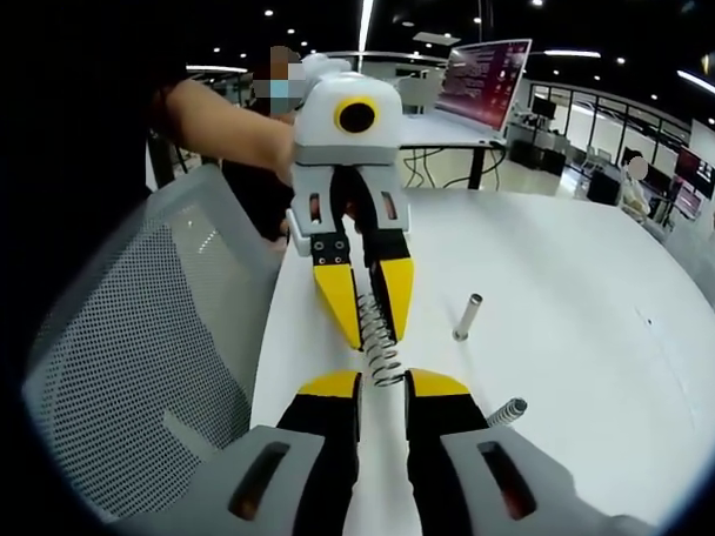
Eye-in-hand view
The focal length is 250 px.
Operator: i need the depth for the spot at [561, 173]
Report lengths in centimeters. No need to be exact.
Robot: Around 348 centimeters
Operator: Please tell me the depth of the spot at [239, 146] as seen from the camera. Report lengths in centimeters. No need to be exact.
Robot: Around 24 centimeters
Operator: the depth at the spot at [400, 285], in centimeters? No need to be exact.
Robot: Around 14 centimeters
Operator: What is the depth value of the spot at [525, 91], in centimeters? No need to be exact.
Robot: Around 378 centimeters
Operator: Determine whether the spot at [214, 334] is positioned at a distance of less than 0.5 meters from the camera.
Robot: Yes
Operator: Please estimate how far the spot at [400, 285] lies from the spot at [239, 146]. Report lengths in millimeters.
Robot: Around 240 millimeters
